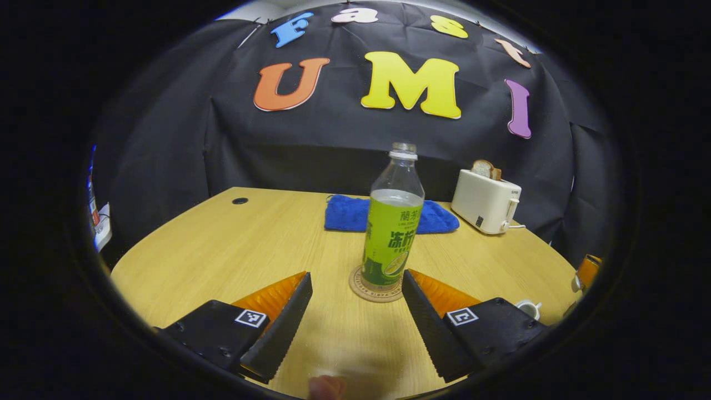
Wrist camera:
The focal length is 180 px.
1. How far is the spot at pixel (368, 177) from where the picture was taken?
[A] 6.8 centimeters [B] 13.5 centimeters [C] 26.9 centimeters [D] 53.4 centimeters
D
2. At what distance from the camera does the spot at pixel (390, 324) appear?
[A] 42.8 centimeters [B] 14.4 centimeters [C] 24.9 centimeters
B
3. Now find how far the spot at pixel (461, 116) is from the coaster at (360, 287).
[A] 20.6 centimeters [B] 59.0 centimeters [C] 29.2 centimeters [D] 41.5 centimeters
B
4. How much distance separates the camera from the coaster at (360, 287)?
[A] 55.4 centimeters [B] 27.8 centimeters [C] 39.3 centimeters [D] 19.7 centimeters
D
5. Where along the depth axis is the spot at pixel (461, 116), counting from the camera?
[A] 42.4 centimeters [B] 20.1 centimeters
A
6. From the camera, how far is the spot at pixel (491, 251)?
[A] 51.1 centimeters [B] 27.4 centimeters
B
